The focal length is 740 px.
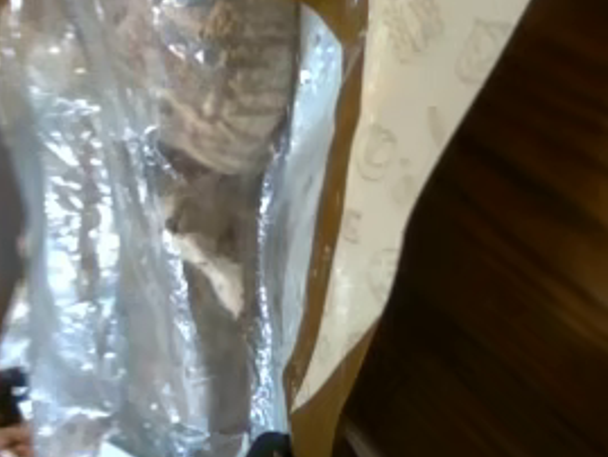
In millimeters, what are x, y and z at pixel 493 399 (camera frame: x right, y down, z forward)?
(35, 31, 135)

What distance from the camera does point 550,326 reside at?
4.76 inches

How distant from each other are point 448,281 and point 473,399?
0.89 inches

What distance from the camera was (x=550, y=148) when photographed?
114 mm

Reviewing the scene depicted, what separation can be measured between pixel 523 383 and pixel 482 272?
0.020 metres

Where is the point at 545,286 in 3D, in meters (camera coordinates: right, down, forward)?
(0.039, 0.009, 0.120)

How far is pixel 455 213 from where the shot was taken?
0.133 meters

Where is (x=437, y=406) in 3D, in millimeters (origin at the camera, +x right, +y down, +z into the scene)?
(26, 35, 147)

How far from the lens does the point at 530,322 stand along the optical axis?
12.4 centimetres

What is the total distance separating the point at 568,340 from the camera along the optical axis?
11.9cm

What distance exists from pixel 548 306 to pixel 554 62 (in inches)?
1.55

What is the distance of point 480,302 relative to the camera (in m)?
0.132

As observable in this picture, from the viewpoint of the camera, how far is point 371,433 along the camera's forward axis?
0.166 metres

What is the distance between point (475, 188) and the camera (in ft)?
0.419

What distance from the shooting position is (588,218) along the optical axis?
11.1cm
